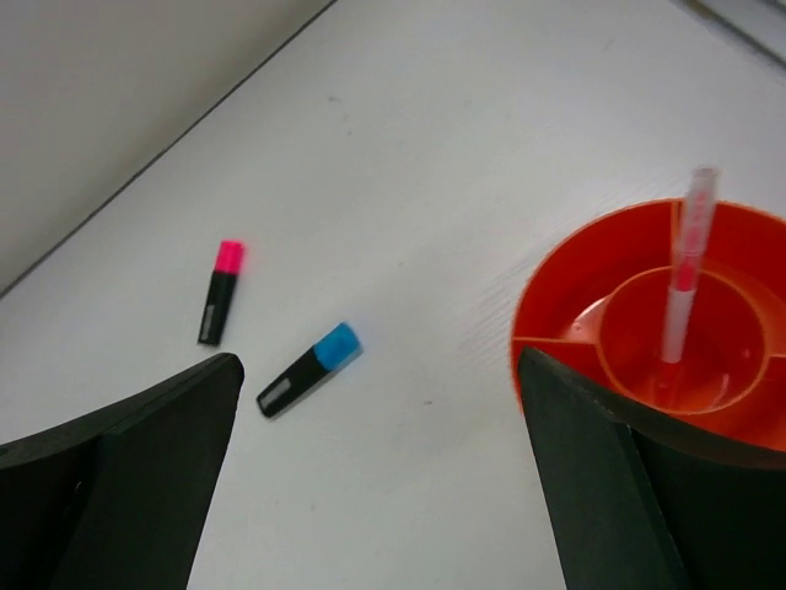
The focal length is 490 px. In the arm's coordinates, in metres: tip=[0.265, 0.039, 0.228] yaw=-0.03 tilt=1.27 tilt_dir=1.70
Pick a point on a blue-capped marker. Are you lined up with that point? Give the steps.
Blue-capped marker: pixel (337, 349)
Where the gripper would land if lowered vertically: (528, 423)
Gap right in the picture ≈ -0.139 m
Gap up in the picture ≈ 0.063 m
Picture right, in the arm's axes = (cos(yaw), sin(yaw)) = (cos(-0.03), sin(-0.03)) = (1.000, -0.030)
Picture up, in the arm's axes = (-sin(yaw), cos(yaw)) = (0.030, 1.000)
Move = gap right × picture right + gap up × picture up = -0.139 × (1.000, -0.030) + 0.063 × (0.030, 1.000) = (-0.137, 0.067) m
Goal = tip + move = (0.265, 0.039) + (-0.137, 0.067) = (0.128, 0.106) m
Distance to move = √((-0.137)² + 0.067²) = 0.153 m
Lined up (within 0.02 m)? 0.153 ≥ 0.02, so no
